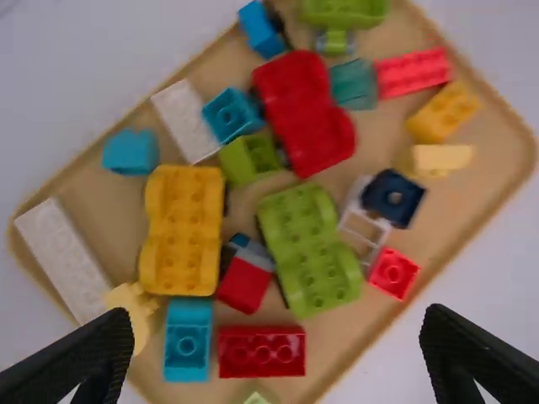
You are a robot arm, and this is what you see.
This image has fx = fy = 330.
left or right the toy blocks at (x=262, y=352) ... left
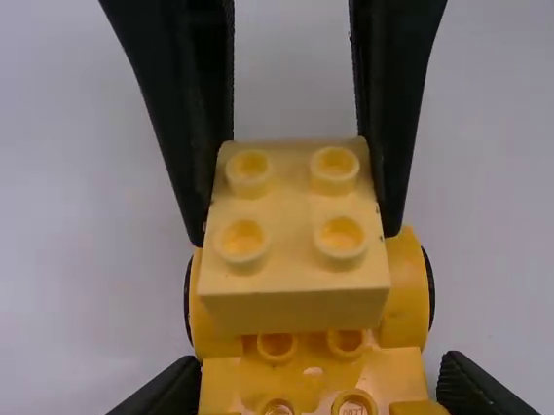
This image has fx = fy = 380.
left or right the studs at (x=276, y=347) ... left
